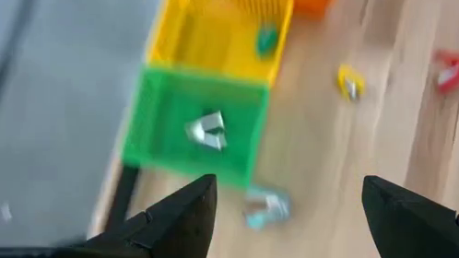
Scanning this image right to left, as in Arabic, would you reach the orange basket at x=311, y=2 after or before the centre?
before
If this photo were flipped left to right, which half would the part of the orange basket at x=311, y=2 appear in, left or right?
left
